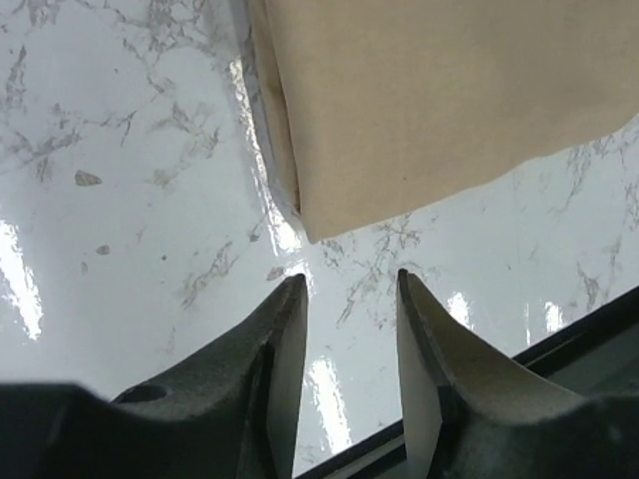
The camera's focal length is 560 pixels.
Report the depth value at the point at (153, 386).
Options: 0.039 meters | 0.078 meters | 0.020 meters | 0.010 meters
0.078 meters
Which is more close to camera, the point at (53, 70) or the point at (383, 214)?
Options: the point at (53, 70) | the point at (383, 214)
the point at (53, 70)
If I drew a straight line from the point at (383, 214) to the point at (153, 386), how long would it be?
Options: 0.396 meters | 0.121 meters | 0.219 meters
0.219 meters
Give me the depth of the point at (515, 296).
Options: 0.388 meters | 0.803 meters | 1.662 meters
0.388 meters
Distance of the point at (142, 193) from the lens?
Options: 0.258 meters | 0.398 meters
0.258 meters
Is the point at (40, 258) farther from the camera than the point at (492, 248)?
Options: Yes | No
No
